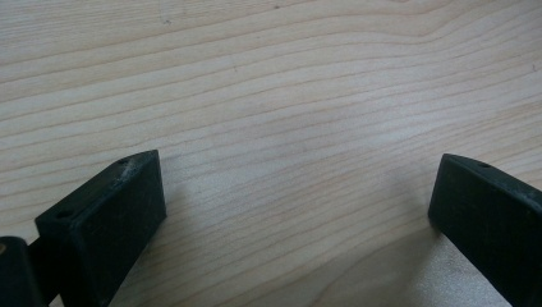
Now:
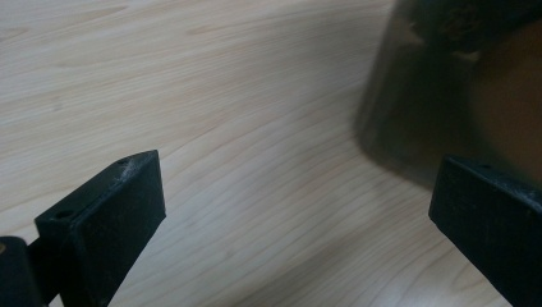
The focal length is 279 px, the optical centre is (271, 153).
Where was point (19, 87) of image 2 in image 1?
out of view
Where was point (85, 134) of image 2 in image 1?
out of view
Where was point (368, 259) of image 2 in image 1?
out of view
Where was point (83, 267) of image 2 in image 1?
on the gripper
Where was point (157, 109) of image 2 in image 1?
out of view
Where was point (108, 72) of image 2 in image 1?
out of view
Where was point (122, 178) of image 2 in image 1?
on the gripper
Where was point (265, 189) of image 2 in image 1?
out of view
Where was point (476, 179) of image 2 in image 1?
on the gripper
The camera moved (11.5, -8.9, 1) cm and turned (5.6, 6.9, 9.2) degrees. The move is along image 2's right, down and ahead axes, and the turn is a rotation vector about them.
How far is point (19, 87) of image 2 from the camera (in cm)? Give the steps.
Match in image 1: out of view, so can't triangulate
Depth ≈ 17.9 cm
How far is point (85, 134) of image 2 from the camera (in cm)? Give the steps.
Match in image 1: out of view, so can't triangulate
Depth ≈ 16.2 cm
